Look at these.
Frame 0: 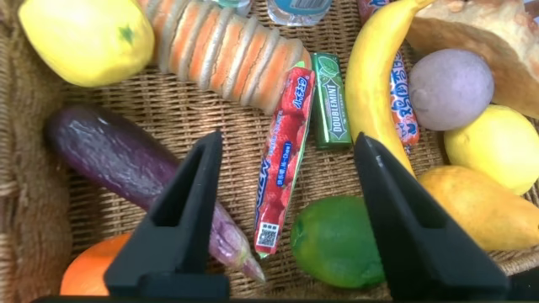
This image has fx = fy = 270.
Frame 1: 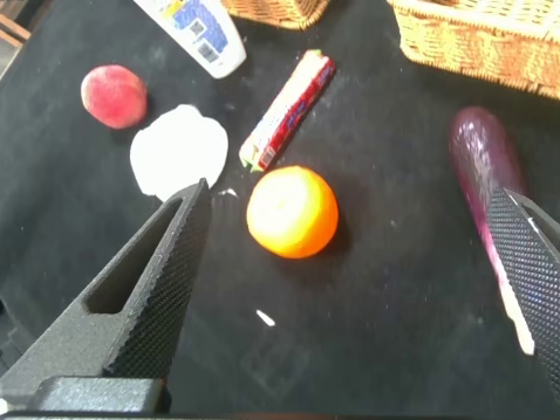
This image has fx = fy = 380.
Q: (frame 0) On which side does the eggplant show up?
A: left
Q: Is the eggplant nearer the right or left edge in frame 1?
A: right
